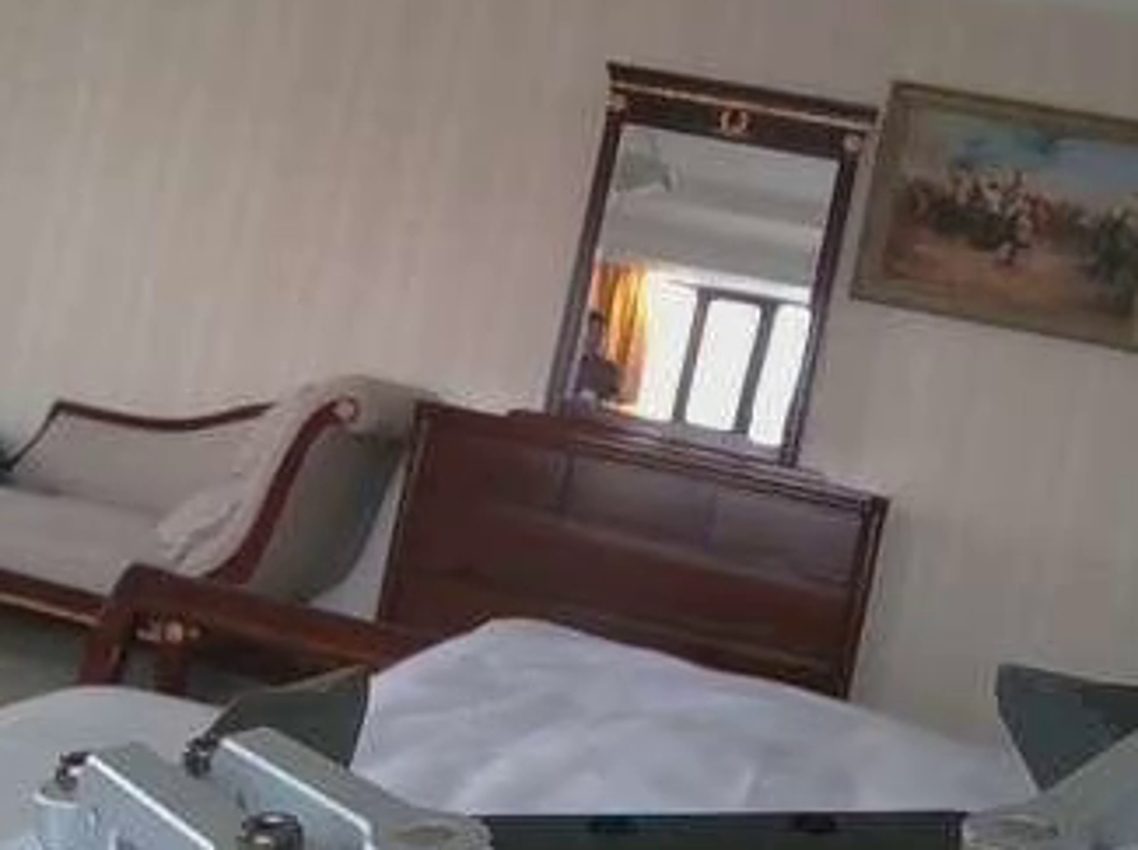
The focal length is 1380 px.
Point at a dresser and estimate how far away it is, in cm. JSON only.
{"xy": [702, 554], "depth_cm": 315.0}
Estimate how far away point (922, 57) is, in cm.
357.9
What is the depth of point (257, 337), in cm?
375.4
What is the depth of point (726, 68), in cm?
364.4
